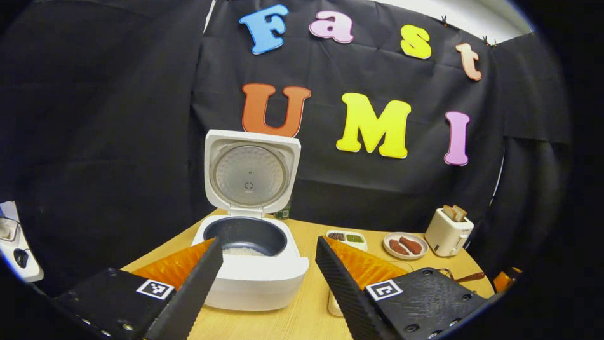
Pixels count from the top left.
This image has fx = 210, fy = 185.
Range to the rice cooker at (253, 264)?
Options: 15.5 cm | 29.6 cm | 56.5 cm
29.6 cm
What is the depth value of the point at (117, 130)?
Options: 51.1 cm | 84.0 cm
51.1 cm
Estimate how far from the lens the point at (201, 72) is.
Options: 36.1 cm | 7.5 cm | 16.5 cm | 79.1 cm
79.1 cm
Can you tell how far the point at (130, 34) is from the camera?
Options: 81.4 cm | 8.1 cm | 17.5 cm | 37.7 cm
37.7 cm
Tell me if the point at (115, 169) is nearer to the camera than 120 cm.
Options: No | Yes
Yes
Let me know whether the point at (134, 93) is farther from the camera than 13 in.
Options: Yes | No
Yes
